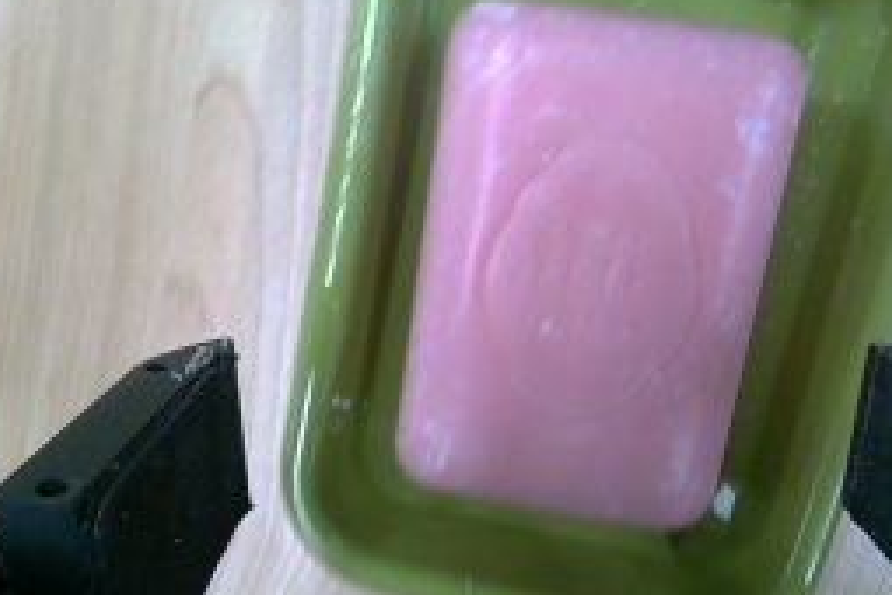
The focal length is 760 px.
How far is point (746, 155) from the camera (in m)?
0.11
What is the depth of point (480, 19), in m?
0.11
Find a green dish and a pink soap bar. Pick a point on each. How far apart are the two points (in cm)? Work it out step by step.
Green dish: pixel (330, 386), depth ≈ 12.9 cm
Pink soap bar: pixel (596, 267), depth ≈ 11.4 cm
Gap in the image plane ≈ 4.6 cm
Depth gap = 12.9 - 11.4 = 1.5 cm
Total distance = √(gap in the image plane² + depth gap²) = √(4.6² + 1.5²) = 4.8 cm
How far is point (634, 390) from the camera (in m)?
0.12
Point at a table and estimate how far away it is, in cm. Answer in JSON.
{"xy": [131, 162], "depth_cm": 15.9}
